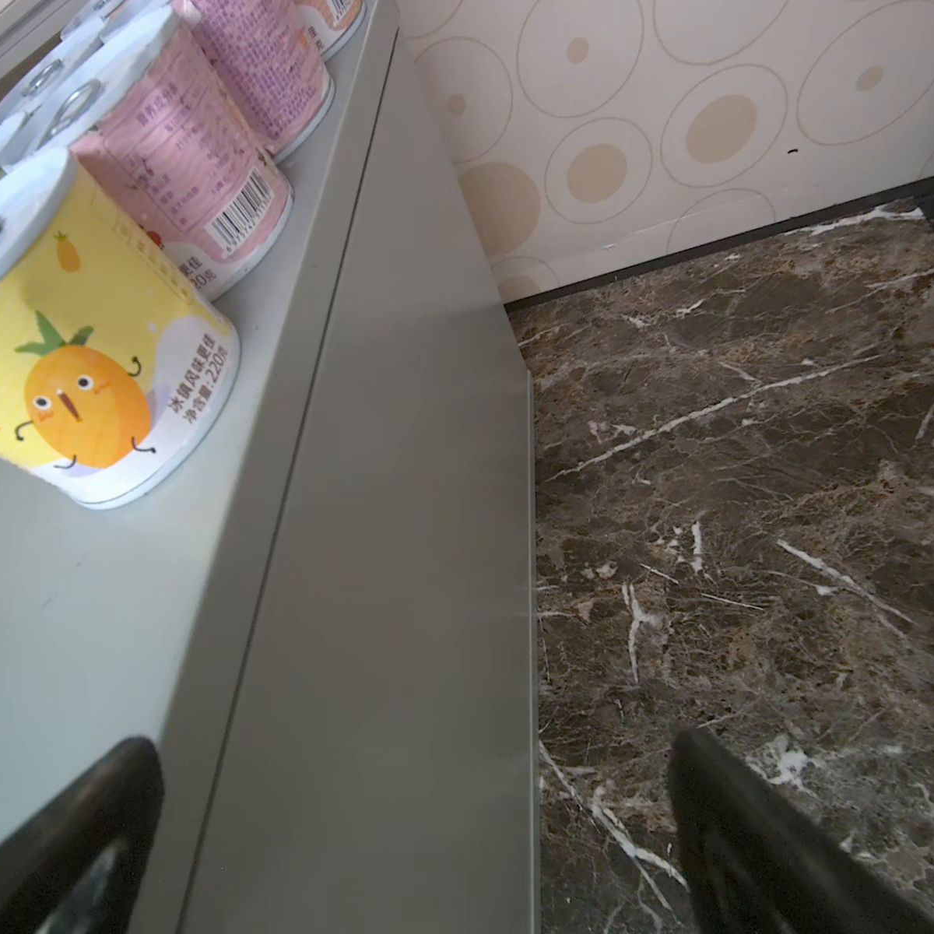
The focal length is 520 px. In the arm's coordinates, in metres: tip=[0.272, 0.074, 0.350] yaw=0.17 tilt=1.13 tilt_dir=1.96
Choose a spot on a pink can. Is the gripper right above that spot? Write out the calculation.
Pink can: pixel (152, 124)
Going straight down, the gripper lands at: (626, 830)
Offset right in the image ≈ -0.056 m
Offset up in the image ≈ 0.158 m
Image right, in the arm's axes = (cos(yaw), sin(yaw)) = (cos(0.17), sin(0.17)) = (0.986, 0.169)
Image up, in the arm's axes = (-sin(yaw), cos(yaw)) = (-0.169, 0.986)
Move = offset right × image right + offset up × image up = -0.056 × (0.986, 0.169) + 0.158 × (-0.169, 0.986) = (-0.082, 0.146) m
New position = tip + move = (0.272, 0.074) + (-0.082, 0.146) = (0.190, 0.220) m
Distance to move = √((-0.082)² + 0.146²) = 0.167 m
Lined up (within 0.02 m)? 0.167 ≥ 0.02, so no
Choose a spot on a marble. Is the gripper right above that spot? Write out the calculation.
Marble: pixel (847, 569)
Going straight down, the gripper lands at: (626, 830)
Offset right in the image ≈ 0.181 m
Offset up in the image ≈ 0.138 m
Image right, in the arm's axes = (cos(yaw), sin(yaw)) = (cos(0.17), sin(0.17)) = (0.986, 0.169)
Image up, in the arm's axes = (-sin(yaw), cos(yaw)) = (-0.169, 0.986)
Move = offset right × image right + offset up × image up = 0.181 × (0.986, 0.169) + 0.138 × (-0.169, 0.986) = (0.155, 0.167) m
New position = tip + move = (0.272, 0.074) + (0.155, 0.167) = (0.427, 0.241) m
Distance to move = √(0.155² + 0.167²) = 0.228 m
Lined up (within 0.02 m)? 0.228 ≥ 0.02, so no
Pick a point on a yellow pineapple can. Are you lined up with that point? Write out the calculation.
Yellow pineapple can: pixel (43, 335)
Going straight down, the gripper lands at: (626, 830)
Offset right in the image ≈ -0.065 m
Offset up in the image ≈ 0.078 m
Image right, in the arm's axes = (cos(yaw), sin(yaw)) = (cos(0.17), sin(0.17)) = (0.986, 0.169)
Image up, in the arm's axes = (-sin(yaw), cos(yaw)) = (-0.169, 0.986)
Move = offset right × image right + offset up × image up = -0.065 × (0.986, 0.169) + 0.078 × (-0.169, 0.986) = (-0.077, 0.066) m
New position = tip + move = (0.272, 0.074) + (-0.077, 0.066) = (0.195, 0.140) m
Distance to move = √((-0.077)² + 0.066²) = 0.101 m
Lined up (within 0.02 m)? 0.101 ≥ 0.02, so no
